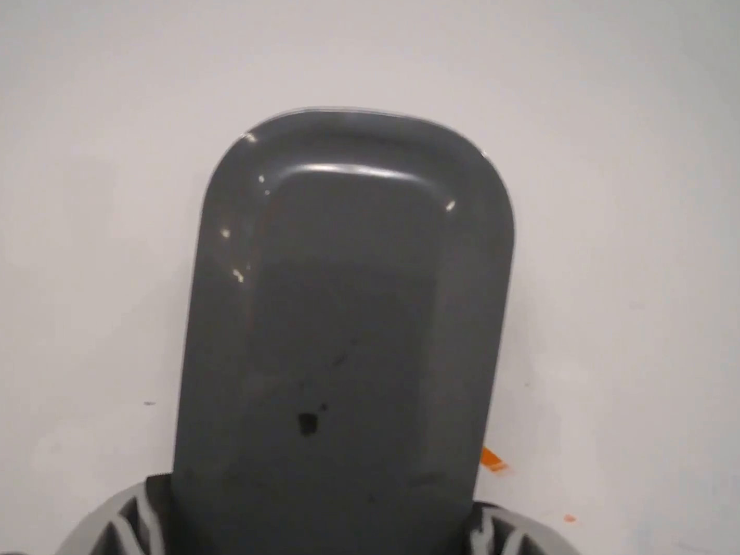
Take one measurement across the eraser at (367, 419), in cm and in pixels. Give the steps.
Actual size: about 6.0 cm
Edges: (179, 392), (484, 436)
Size in the image = sqrt((484 - 179)^2 + (436 - 392)^2) = 308 px
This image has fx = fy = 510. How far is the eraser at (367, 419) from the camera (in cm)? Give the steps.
Depth = focal length * actual size / size in the image = 510 * 6.0 / 308 = 9.9 cm
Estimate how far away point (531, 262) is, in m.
0.103
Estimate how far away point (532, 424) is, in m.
0.106
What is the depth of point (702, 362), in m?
0.101
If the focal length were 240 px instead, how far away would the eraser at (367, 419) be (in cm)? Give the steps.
Depth = focal length * actual size / size in the image = 240 * 6.0 / 308 = 4.7 cm
